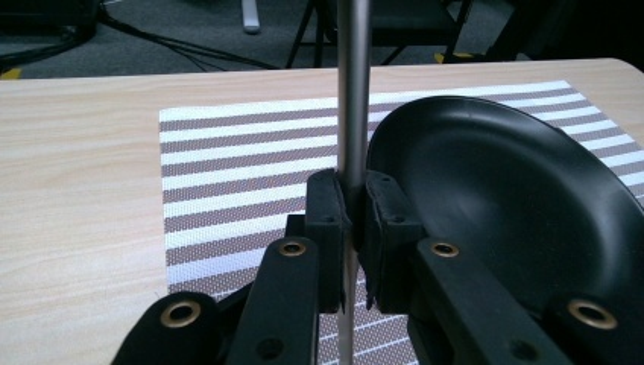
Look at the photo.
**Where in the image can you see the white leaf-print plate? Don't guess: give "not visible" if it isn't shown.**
not visible

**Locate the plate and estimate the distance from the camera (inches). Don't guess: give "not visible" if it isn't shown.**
column 494, row 190, 10.2 inches

